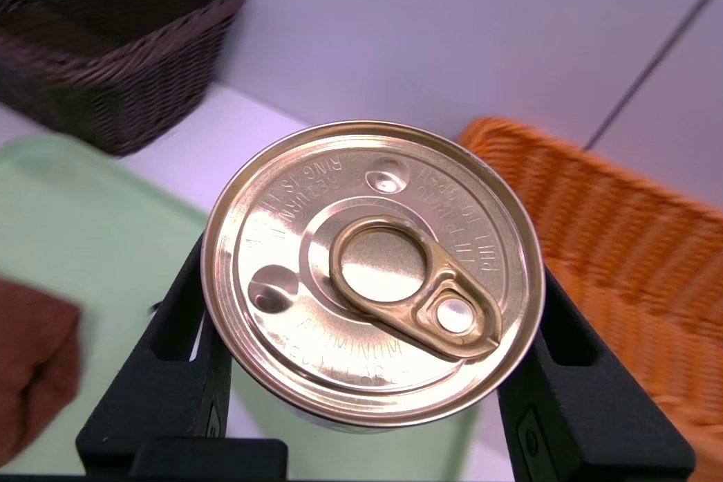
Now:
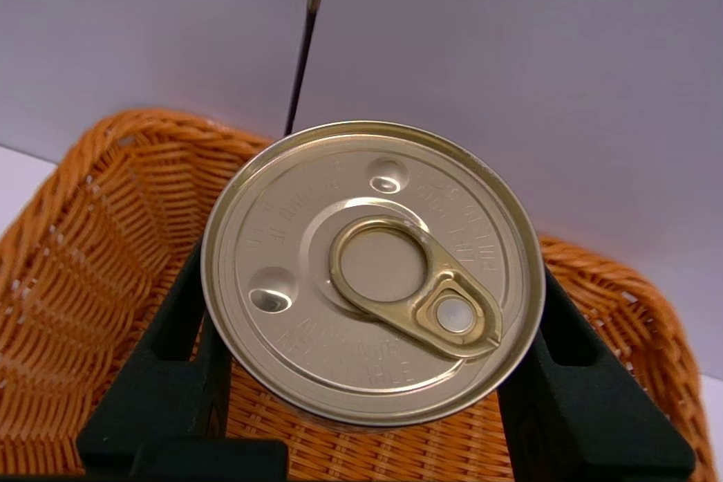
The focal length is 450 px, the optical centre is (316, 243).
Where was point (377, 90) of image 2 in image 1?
[679, 115]
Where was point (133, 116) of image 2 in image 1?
[494, 120]
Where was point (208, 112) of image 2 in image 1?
[538, 125]
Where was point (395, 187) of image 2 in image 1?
moved
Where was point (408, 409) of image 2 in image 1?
moved
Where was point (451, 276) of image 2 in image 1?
moved
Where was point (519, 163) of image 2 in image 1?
out of view
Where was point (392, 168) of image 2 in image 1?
moved
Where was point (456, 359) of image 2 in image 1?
moved
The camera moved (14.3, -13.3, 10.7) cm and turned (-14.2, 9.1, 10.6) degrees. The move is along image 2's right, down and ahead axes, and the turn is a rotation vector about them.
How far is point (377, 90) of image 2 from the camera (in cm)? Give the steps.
Match in image 1: (679, 115)
Lens distortion: small
Corrected for the turn = (679, 115) rotated by (14.2, -9.1, -10.6) degrees = (570, -57)
Parallax in x = 570 - 377 = 193 px
Pixels from centre = 570 - 316 = 254 px
Depth = (focal length * move right - pixels from centre * move ahead) / parallax = (450 * 14.3 - 254 * 10.7) / 193 = (6435 - 2717.8) / 193 = 3717.2 / 193 = 19.3 cm
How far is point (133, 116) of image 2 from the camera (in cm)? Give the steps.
Match in image 1: (494, 120)
Lens distortion: small
Corrected for the turn = (494, 120) rotated by (14.2, -9.1, -10.6) degrees = (393, -29)
Parallax in x = 393 - 133 = 260 px
Pixels from centre = 393 - 316 = 77 px
Depth = (focal length * move right - pixels from centre * move ahead) / parallax = (450 * 14.3 - 77 * 10.7) / 260 = (6435 - 823.9) / 260 = 5611.1 / 260 = 21.6 cm
